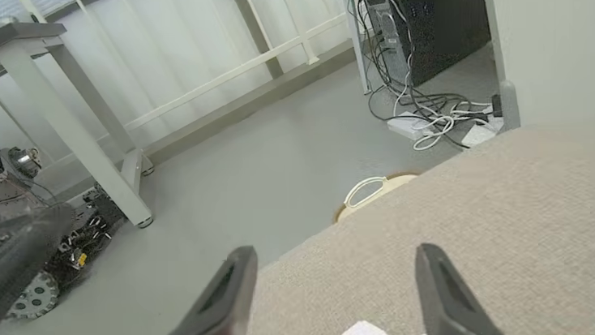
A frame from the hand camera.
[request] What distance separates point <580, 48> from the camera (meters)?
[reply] In camera coordinates, point <580, 48> has a depth of 0.623 m.
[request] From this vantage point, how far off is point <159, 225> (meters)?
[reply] In camera coordinates, point <159, 225> has a depth of 1.781 m.
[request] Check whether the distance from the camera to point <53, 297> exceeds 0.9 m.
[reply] yes
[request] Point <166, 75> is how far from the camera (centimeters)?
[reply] The distance from the camera to point <166, 75> is 216.4 cm.
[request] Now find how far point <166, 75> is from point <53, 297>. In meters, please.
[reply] distance from point <53, 297> to point <166, 75> is roughly 1.164 m
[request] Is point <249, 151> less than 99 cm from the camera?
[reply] no
